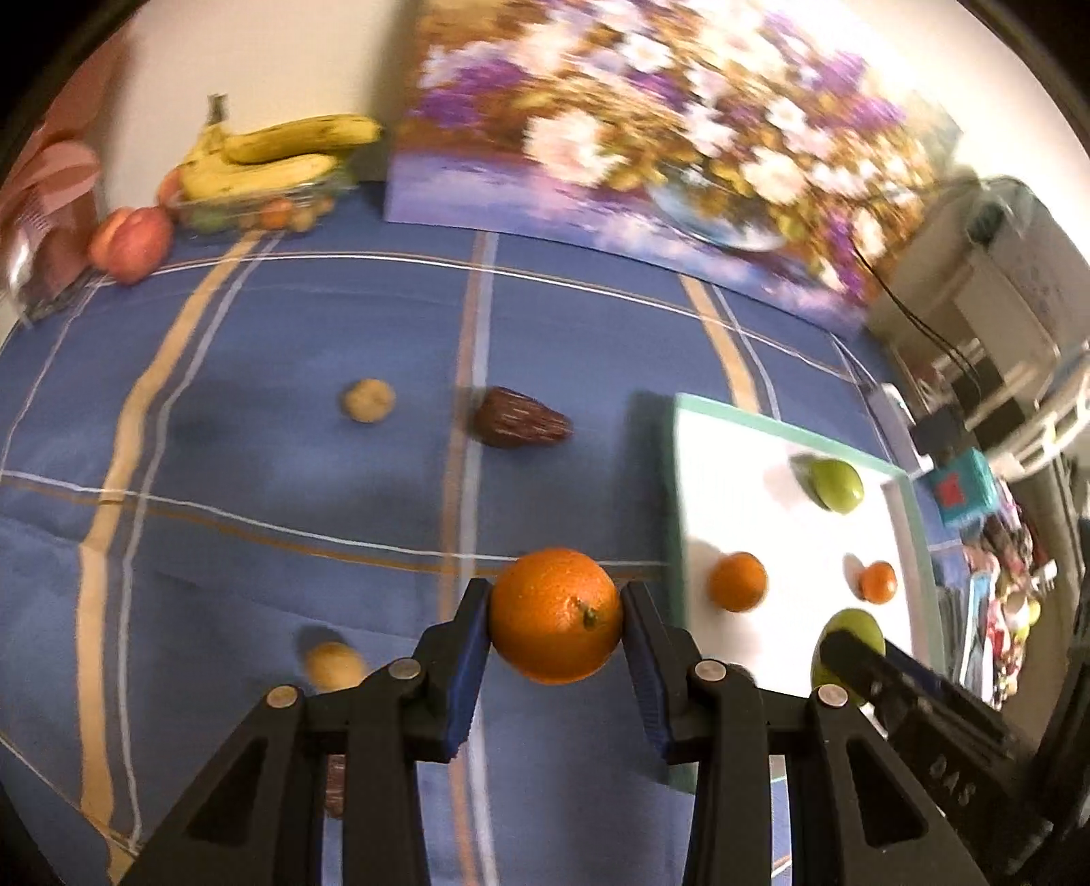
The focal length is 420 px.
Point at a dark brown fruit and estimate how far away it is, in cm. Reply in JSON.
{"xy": [518, 426], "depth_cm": 21.9}
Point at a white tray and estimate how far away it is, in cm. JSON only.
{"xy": [728, 491], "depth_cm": 26.1}
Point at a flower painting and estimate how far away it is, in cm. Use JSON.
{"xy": [646, 137], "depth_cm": 26.6}
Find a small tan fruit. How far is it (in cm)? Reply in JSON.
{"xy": [368, 401], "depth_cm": 20.8}
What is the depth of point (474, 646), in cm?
8.7
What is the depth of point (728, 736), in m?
0.055
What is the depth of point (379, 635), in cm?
17.2
